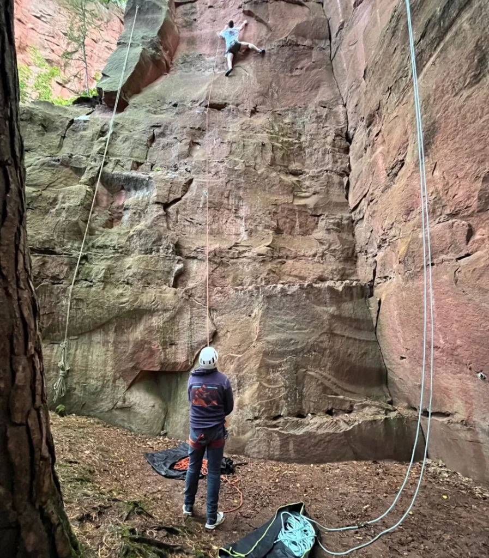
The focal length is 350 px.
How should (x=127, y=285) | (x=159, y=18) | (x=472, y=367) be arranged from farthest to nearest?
1. (x=159, y=18)
2. (x=127, y=285)
3. (x=472, y=367)

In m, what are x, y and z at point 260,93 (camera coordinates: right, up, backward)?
(0.33, 3.86, -7.38)

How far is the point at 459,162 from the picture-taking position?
375 centimetres

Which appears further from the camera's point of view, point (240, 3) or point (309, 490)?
point (240, 3)

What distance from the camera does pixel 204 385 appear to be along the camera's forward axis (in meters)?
3.07

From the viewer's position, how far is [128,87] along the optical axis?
290 inches

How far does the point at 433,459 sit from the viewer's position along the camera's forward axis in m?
4.10

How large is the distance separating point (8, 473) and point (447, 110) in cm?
485

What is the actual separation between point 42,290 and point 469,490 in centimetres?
553

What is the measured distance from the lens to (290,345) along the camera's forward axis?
4785mm

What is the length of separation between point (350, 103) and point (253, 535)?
688 centimetres

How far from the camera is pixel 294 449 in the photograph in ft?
13.9

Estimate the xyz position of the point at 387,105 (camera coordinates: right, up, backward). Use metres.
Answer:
(2.10, 2.55, -5.20)

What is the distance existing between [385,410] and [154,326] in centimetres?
327

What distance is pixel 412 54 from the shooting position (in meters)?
4.10

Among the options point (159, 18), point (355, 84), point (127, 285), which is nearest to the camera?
point (127, 285)

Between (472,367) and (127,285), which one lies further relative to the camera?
(127,285)

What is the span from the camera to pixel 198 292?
208 inches

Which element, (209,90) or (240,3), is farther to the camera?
(240,3)

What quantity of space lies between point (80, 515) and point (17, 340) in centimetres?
168

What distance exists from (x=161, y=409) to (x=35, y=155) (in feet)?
15.6

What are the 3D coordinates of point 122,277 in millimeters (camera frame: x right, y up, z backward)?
(-1787, 28, -5211)

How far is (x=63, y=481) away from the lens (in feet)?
9.59
